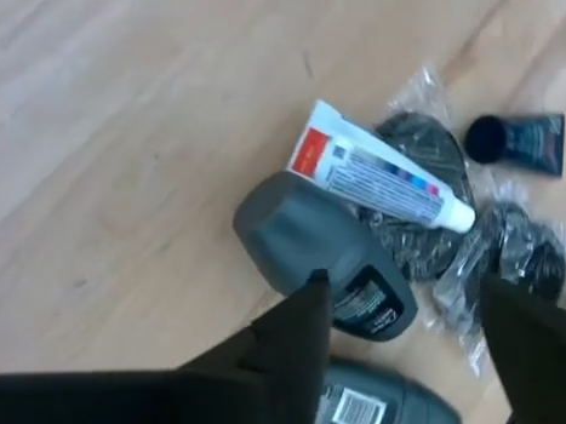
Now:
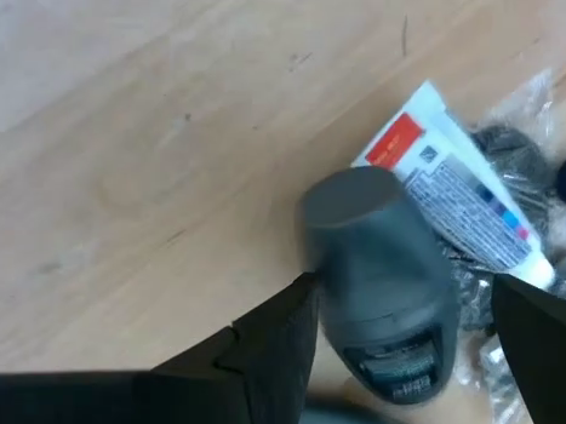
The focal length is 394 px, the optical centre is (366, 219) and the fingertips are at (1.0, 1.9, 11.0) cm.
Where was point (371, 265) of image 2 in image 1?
[292, 242]
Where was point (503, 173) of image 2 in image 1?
[412, 150]
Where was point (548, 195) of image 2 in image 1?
[461, 158]
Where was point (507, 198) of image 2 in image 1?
[414, 168]
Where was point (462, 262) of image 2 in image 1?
[398, 226]
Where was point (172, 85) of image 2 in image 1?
[141, 135]
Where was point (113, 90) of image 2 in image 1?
[100, 148]
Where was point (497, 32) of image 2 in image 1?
[379, 44]
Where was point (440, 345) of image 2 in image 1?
[384, 283]
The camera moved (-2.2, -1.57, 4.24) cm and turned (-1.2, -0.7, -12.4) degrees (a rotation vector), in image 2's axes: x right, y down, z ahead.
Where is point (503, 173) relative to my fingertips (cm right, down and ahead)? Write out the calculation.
Match in image 1: (412, 150)
Lens distortion: small
Corrected for the turn = (412, 150) rotated by (1.2, 0.7, 12.4) degrees = (432, 153)
Shift in x = 432 - 503 = -71 px
Pixels from centre = 432 - 366 = 66 px
Depth = (focal length * move right - pixels from centre * move ahead) / shift = (394 * (-2.2) - 66 * 4.24) / (-71) = (-866.8 - 279.84) / (-71) = -1146.64 / (-71) = 16.1 cm
Right of the camera = (x - centre x) * depth / focal length = (503 - 366) * 16.1 / 394 = 5.6 cm
Down from the camera = (y - centre y) * depth / focal length = (173 - 219) * 16.1 / 394 = -1.9 cm
From the fingertips = (right, down, depth) - fingertips = (5.6, -1.9, 16.1) - (1.0, 1.9, 11.0) = (4.6, -3.8, 5.1) cm
Between the fingers? no
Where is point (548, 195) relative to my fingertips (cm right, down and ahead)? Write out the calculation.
Match in image 1: (461, 158)
Lens distortion: small
Corrected for the turn = (461, 158) rotated by (1.2, 0.7, 12.4) degrees = (478, 172)
Shift in x = 478 - 548 = -70 px
Pixels from centre = 478 - 366 = 112 px
Depth = (focal length * move right - pixels from centre * move ahead) / shift = (394 * (-2.2) - 112 * 4.24) / (-70) = (-866.8 - 474.88) / (-70) = -1341.68 / (-70) = 19.2 cm
Right of the camera = (x - centre x) * depth / focal length = (548 - 366) * 19.2 / 394 = 8.9 cm
Down from the camera = (y - centre y) * depth / focal length = (195 - 219) * 19.2 / 394 = -1.2 cm
From the fingertips = (right, down, depth) - fingertips = (8.9, -1.2, 19.2) - (1.0, 1.9, 11.0) = (7.9, -3.1, 8.2) cm
Between the fingers? no
